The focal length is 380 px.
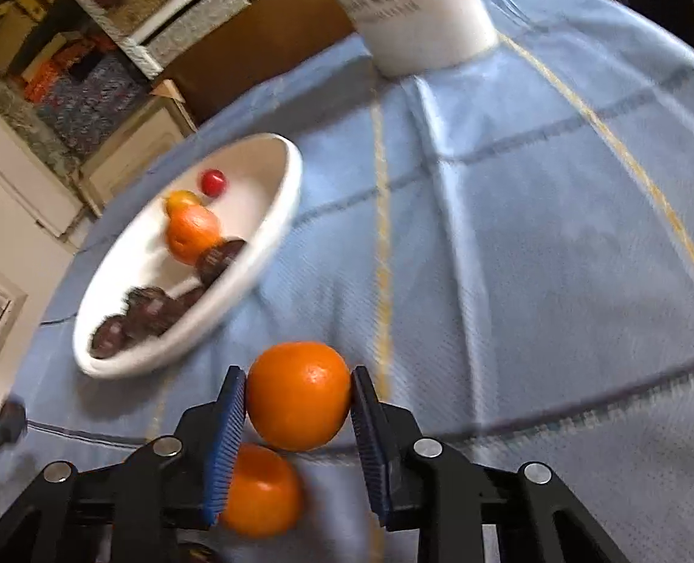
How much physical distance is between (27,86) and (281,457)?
1.84m

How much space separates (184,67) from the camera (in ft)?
3.32

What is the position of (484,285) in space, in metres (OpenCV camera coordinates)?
(0.063, 0.002, 0.163)

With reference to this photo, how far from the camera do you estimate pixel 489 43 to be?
295 mm

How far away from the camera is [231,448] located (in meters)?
0.08

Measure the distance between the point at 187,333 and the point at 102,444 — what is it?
0.461 feet

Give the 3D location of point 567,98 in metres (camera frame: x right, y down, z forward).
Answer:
(0.157, -0.125, 0.205)

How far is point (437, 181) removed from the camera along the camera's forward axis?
0.719ft

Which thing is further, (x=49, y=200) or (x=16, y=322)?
(x=49, y=200)

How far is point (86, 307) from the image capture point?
303 mm

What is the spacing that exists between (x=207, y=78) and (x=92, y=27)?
35.77 inches

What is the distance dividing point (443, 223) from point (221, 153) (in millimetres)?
260

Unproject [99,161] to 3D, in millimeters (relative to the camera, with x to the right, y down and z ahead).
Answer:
(-973, -488, 1202)

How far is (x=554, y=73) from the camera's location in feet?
0.75

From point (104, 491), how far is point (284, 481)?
0.09m

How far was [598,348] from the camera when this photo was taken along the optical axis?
119mm

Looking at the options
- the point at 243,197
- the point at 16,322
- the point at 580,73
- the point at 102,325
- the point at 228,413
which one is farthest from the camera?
the point at 16,322

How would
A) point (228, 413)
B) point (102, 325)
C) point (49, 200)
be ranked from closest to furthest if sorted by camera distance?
point (228, 413)
point (102, 325)
point (49, 200)

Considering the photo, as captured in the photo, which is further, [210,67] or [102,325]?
[210,67]

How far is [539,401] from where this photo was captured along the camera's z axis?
0.12 m

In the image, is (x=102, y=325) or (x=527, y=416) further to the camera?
(x=102, y=325)

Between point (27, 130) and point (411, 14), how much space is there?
166.7 cm

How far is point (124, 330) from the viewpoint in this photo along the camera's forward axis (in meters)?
0.25
